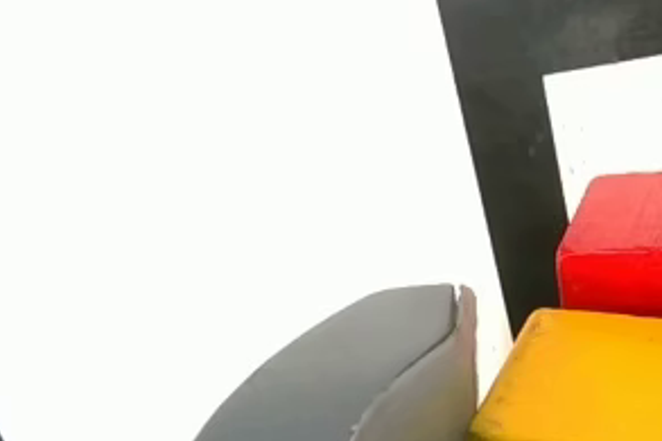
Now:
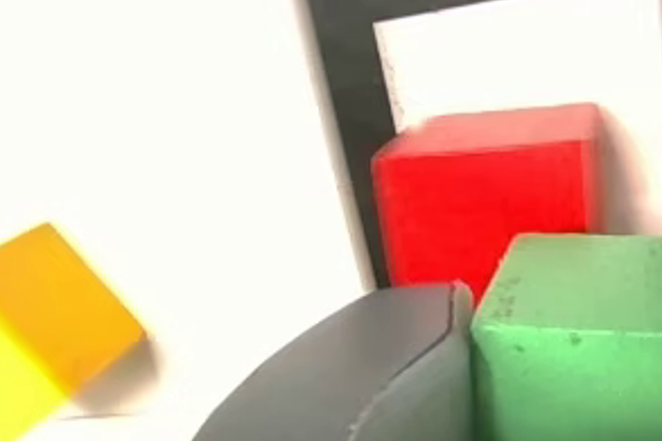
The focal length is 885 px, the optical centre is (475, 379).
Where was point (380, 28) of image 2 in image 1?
[549, 81]
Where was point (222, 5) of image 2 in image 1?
[370, 56]
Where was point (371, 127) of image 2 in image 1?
[533, 188]
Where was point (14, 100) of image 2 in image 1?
[143, 154]
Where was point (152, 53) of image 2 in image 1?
[291, 106]
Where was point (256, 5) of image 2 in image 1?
[408, 56]
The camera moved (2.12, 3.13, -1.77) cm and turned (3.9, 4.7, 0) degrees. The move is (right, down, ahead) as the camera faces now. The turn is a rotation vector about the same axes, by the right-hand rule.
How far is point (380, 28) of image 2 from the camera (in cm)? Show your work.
In image 1: (549, 81)
Lens distortion: small
With the camera's turn undone = (549, 81) rotated by (-3.9, -4.7, 0) degrees = (475, 148)
Parallax in y = 148 - 28 = 120 px
Pixels from centre = 148 - 379 = -231 px
Depth = (focal length * move down - pixels from centre * move ahead) / parallax = (885 * 3.13 - (-231) * (-1.77)) / 120 = (2770.05 - 408.87) / 120 = 2361.18 / 120 = 19.7 cm
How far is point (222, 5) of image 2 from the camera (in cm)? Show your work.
In image 1: (370, 56)
Lens distortion: small
With the camera's turn undone = (370, 56) rotated by (-3.9, -4.7, 0) degrees = (299, 119)
Parallax in y = 119 - 5 = 114 px
Pixels from centre = 119 - 379 = -260 px
Depth = (focal length * move down - pixels from centre * move ahead) / parallax = (885 * 3.13 - (-260) * (-1.77)) / 114 = (2770.05 - 460.2) / 114 = 2309.85 / 114 = 20.3 cm
